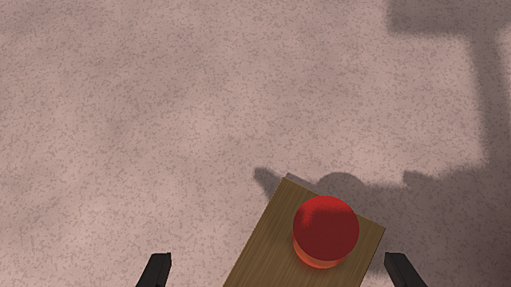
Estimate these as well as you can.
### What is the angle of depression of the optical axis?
About 67 deg.

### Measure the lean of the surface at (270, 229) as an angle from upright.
About 90 deg.

